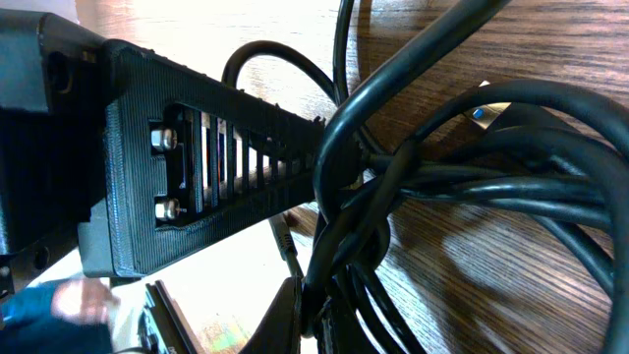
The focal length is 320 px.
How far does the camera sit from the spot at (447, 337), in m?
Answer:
0.123 m
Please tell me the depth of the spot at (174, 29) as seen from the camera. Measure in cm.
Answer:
30.7 cm
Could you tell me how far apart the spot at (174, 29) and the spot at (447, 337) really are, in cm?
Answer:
33.2 cm
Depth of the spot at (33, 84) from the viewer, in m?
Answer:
0.062 m
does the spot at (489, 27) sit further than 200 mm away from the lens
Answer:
no
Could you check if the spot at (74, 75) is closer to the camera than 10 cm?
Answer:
yes
